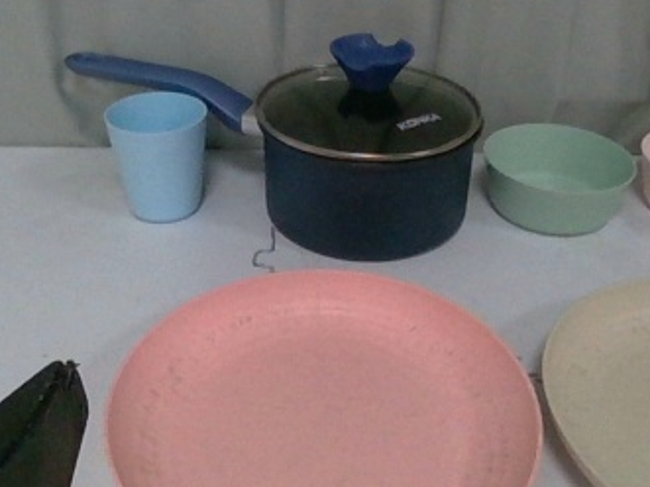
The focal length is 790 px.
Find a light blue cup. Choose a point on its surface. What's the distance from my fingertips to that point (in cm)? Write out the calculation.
Where the fingertips would meet: pixel (384, 369), depth ~ 10.2 cm
Light blue cup: pixel (156, 128), depth ~ 62.1 cm
Forward = object depth - fingertip depth = 62.1 - 10.2 = 51.9 cm
Right of the fingertips ~ -13.5 cm
Down from the fingertips ~ -8.1 cm
Distance = sqrt(forward**2 + right**2 + down**2) = sqrt(51.9**2 + (-13.5)**2 + (-8.1)**2) = 54.2 cm
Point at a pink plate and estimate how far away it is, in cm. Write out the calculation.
Position in the image: (326, 432)
Opposite edges: (107, 437), (541, 437)
Span in pixels = 541 - 107 = 434 px
Actual span ~ 21.9 cm
Distance = focal length * actual span / span in pixels = 790 * 21.9 / 434 = 39.9 cm
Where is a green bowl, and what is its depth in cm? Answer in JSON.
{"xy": [548, 162], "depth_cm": 67.6}
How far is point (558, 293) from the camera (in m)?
0.549
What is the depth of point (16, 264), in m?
0.568
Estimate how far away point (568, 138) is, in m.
0.670
